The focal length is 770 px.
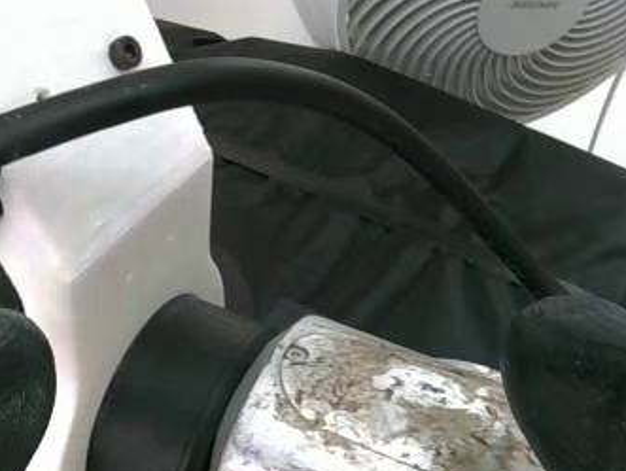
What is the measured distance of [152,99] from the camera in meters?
0.104

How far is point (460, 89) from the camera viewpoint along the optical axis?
487 mm

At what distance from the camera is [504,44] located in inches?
18.26

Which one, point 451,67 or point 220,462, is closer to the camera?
point 220,462

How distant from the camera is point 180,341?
0.473ft

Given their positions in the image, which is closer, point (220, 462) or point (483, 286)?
point (220, 462)

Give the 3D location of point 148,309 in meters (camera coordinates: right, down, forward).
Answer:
(-0.032, 0.014, 0.146)

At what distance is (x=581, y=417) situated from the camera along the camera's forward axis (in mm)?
87

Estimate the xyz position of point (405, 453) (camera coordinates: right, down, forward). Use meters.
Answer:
(0.015, 0.035, 0.125)

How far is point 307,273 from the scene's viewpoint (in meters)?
0.359

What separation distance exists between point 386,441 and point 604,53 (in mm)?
423

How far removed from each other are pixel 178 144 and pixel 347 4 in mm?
340

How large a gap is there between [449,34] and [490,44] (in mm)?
25

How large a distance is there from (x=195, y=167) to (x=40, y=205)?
36 millimetres

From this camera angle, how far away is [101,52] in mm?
126

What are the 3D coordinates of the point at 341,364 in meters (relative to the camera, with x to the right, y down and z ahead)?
(0.005, 0.023, 0.137)

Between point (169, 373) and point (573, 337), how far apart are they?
3.06 inches

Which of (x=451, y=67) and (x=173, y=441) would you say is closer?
(x=173, y=441)

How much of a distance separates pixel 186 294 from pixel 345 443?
49mm

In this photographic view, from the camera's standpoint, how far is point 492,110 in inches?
19.68

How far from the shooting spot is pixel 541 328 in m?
0.092
